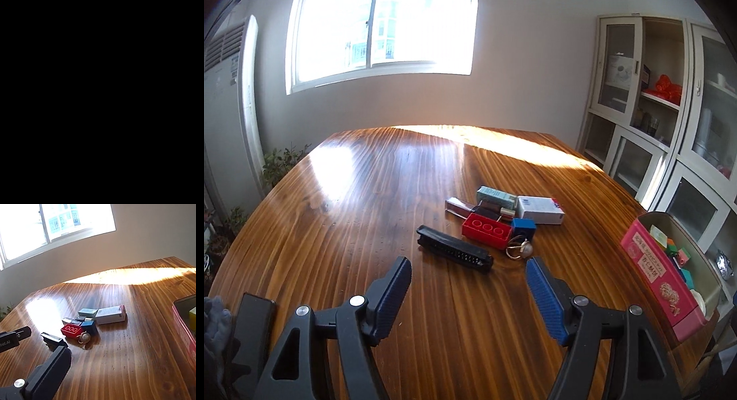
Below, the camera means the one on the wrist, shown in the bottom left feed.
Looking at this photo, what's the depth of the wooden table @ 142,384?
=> 9.1 inches
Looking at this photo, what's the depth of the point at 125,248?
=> 55.4 inches
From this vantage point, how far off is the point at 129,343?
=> 13.2 inches
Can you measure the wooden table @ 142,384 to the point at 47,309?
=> 20.9 inches
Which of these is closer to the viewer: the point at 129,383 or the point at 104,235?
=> The point at 129,383
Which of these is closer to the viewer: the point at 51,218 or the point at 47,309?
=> The point at 47,309
